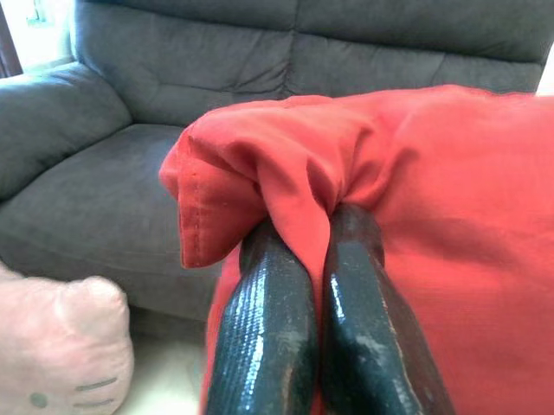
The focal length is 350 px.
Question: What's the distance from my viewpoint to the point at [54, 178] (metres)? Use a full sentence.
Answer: Relative to the camera, the point at [54, 178] sits at a depth of 0.731 m.

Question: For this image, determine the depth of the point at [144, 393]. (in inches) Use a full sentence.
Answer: The point at [144, 393] appears at a camera distance of 31.4 in.

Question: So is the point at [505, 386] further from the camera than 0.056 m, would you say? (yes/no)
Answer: Yes

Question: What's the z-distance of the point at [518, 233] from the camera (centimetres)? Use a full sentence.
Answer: From the lens, the point at [518, 233] is about 9.2 cm away.

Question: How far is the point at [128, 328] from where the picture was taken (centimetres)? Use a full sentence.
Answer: From the viewpoint of this photo, the point at [128, 328] is 70.4 cm away.

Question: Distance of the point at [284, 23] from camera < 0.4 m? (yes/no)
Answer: No

